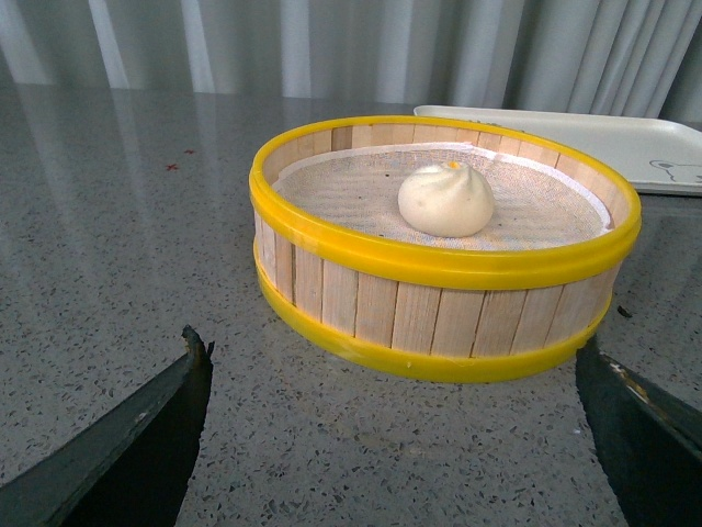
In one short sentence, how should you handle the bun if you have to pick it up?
Grip it gently around its sides, as it looks soft and could be squashed.
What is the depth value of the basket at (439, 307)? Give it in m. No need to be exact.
0.18m
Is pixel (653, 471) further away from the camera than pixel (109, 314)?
no
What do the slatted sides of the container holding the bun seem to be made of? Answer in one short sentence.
They seem to be made of light-coloured wood or bamboo.
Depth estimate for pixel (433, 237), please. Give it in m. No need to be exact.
0.26m
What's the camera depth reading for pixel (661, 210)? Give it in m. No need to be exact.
0.39m
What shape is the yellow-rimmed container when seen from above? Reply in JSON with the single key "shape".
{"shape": "round"}
